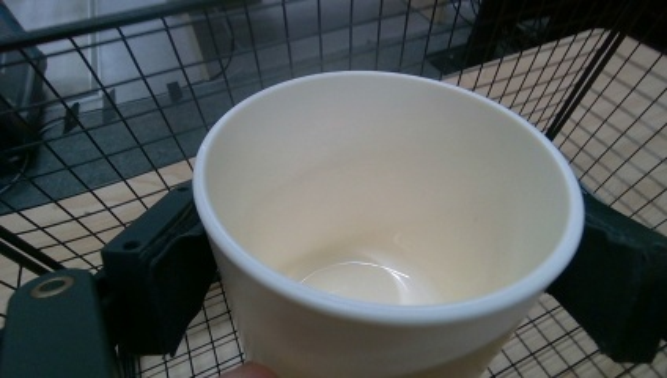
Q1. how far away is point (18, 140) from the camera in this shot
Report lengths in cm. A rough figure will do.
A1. 107

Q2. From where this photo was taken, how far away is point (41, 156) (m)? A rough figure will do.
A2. 1.11

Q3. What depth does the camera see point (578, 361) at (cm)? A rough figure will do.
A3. 19

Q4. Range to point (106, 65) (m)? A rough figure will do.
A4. 1.48

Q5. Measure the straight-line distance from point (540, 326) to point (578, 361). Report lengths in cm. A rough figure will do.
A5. 2

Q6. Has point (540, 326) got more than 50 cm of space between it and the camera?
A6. No.

